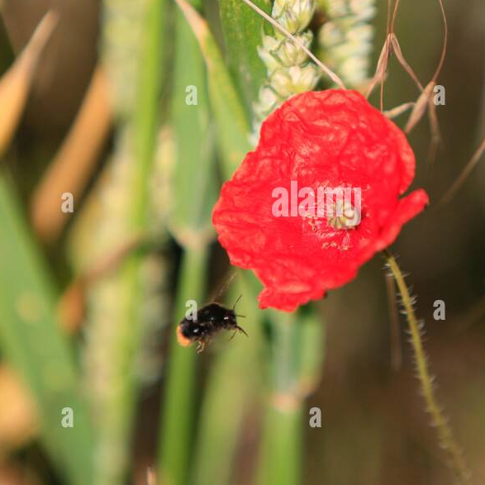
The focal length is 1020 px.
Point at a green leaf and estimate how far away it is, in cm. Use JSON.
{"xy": [26, 319], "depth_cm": 26.5}
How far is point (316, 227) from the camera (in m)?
0.231
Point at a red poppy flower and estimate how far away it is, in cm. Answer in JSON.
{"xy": [317, 196], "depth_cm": 23.1}
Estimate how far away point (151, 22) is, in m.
0.248
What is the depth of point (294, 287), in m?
0.218
